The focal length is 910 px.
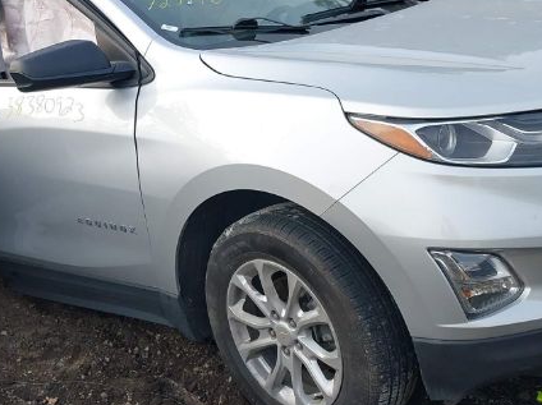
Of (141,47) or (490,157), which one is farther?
(141,47)

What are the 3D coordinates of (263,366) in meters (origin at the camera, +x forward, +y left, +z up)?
(3.25, 0.03, -0.58)

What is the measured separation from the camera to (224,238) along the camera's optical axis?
3.12m

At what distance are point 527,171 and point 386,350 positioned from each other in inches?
27.2

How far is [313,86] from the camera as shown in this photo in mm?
2893

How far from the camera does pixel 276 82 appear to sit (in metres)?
2.98

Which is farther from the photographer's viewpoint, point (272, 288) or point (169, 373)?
point (169, 373)

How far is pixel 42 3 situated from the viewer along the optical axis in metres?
3.88

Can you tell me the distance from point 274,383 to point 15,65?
145 centimetres

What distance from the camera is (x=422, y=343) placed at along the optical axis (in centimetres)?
272

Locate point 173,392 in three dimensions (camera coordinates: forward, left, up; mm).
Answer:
(3636, 388, -753)

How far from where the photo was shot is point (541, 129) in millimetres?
2632

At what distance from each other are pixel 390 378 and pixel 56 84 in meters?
1.57

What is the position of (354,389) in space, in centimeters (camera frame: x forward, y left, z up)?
(289, -26, -58)

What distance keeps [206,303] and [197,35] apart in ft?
3.30

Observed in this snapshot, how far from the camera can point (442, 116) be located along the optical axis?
265cm

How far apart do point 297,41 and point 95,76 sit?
746 mm

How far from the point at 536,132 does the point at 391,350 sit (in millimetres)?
786

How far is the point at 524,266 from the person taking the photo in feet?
8.55

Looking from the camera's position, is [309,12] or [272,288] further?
[309,12]

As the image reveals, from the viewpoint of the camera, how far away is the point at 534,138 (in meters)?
2.62
